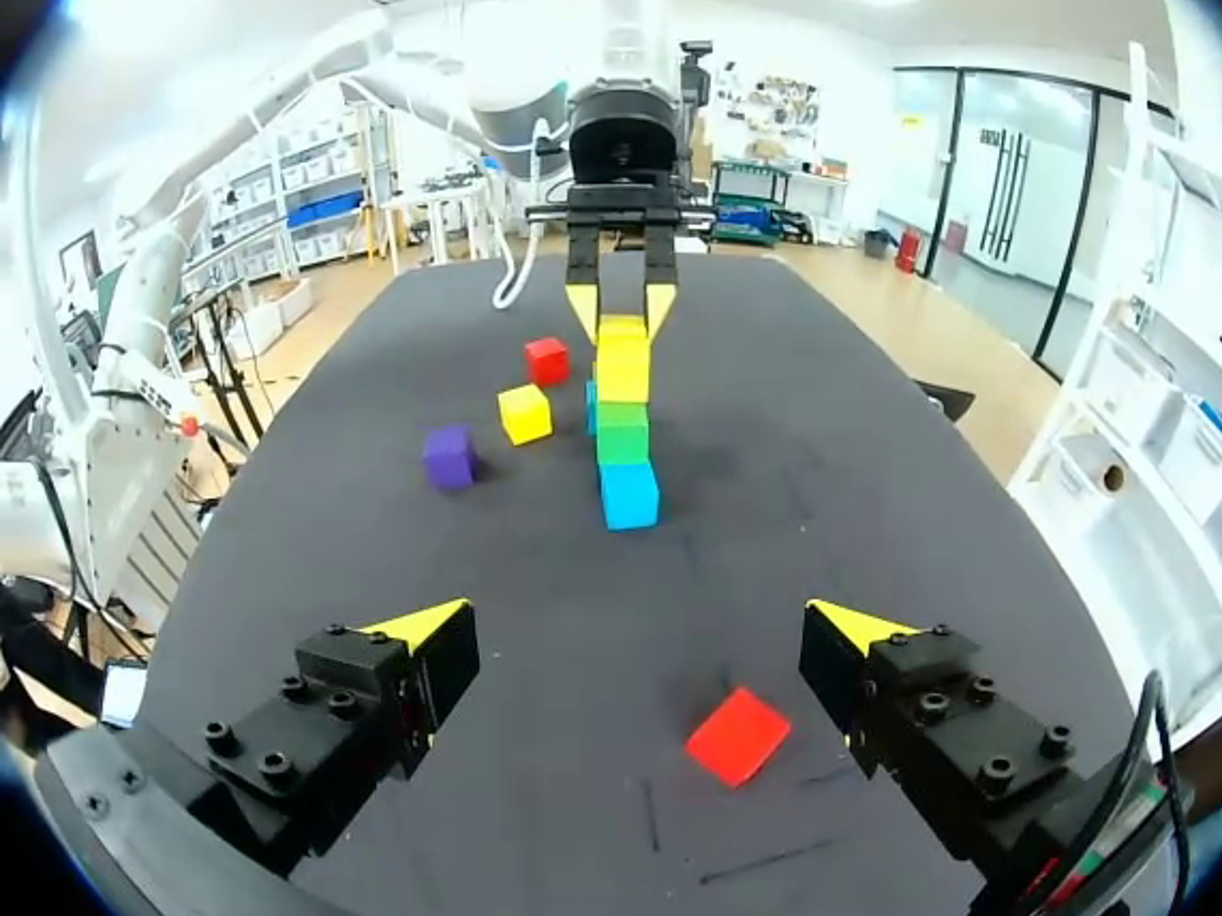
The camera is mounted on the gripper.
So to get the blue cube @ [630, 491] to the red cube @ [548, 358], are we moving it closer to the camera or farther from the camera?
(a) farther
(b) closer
a
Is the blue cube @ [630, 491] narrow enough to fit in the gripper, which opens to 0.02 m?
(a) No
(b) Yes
a
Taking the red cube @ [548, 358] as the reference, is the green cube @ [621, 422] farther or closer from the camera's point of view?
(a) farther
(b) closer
b
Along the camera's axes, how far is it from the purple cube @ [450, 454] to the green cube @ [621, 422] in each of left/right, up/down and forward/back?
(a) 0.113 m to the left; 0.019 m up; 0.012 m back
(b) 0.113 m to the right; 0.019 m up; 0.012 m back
b
